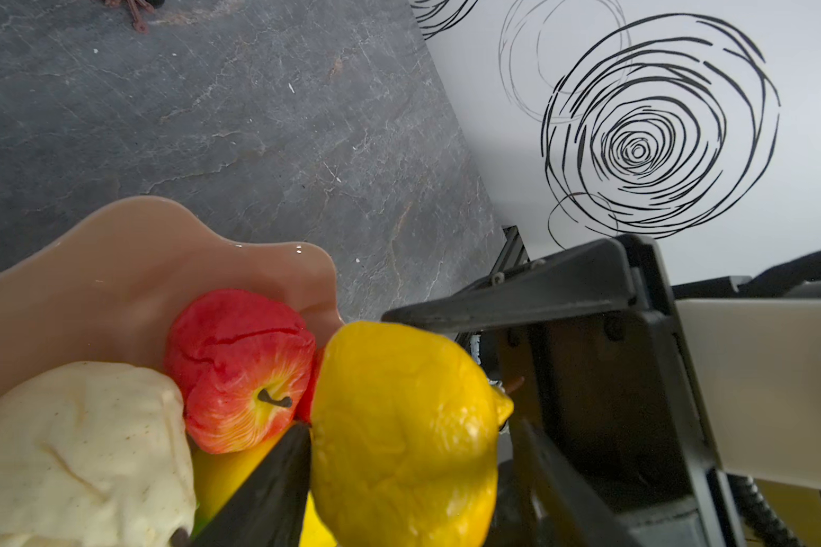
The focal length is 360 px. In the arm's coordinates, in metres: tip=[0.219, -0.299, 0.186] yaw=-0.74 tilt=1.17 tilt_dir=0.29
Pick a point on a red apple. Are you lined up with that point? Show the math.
Red apple: pixel (239, 368)
Going straight down, the gripper lands at: (412, 440)
Offset right in the image ~ -0.002 m
Offset up in the image ~ 0.024 m
Image right, in the arm's axes = (cos(yaw), sin(yaw)) = (cos(-0.74), sin(-0.74)) = (0.738, -0.674)
Image up, in the arm's axes = (-sin(yaw), cos(yaw)) = (0.674, 0.738)
Move = offset right * image right + offset up * image up = -0.002 * (0.738, -0.674) + 0.024 * (0.674, 0.738) = (0.015, 0.019) m
Goal = tip + move = (0.219, -0.299) + (0.015, 0.019) = (0.234, -0.280) m
Length of the move = sqrt(0.015**2 + 0.019**2) = 0.024 m
Lined up (within 0.02 m)? 0.024 >= 0.02, so no
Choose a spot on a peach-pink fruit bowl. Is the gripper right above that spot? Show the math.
Peach-pink fruit bowl: pixel (131, 241)
Going straight down, the gripper lands at: (412, 440)
Offset right in the image ~ -0.049 m
Offset up in the image ~ 0.073 m
Image right, in the arm's axes = (cos(yaw), sin(yaw)) = (cos(-0.74), sin(-0.74)) = (0.738, -0.674)
Image up, in the arm's axes = (-sin(yaw), cos(yaw)) = (0.674, 0.738)
Move = offset right * image right + offset up * image up = -0.049 * (0.738, -0.674) + 0.073 * (0.674, 0.738) = (0.013, 0.087) m
Goal = tip + move = (0.219, -0.299) + (0.013, 0.087) = (0.232, -0.212) m
Length of the move = sqrt(0.013**2 + 0.087**2) = 0.088 m
Lined up (within 0.02 m)? 0.088 >= 0.02, so no
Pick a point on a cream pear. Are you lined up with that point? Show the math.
Cream pear: pixel (70, 450)
Going straight down, the gripper lands at: (412, 440)
Offset right in the image ~ -0.050 m
Offset up in the image ~ -0.003 m
Image right, in the arm's axes = (cos(yaw), sin(yaw)) = (cos(-0.74), sin(-0.74)) = (0.738, -0.674)
Image up, in the arm's axes = (-sin(yaw), cos(yaw)) = (0.674, 0.738)
Move = offset right * image right + offset up * image up = -0.050 * (0.738, -0.674) + (-0.003) * (0.674, 0.738) = (-0.039, 0.031) m
Goal = tip + move = (0.219, -0.299) + (-0.039, 0.031) = (0.180, -0.268) m
Length of the move = sqrt((-0.039)**2 + 0.031**2) = 0.050 m
Lined up (within 0.02 m)? 0.050 >= 0.02, so no
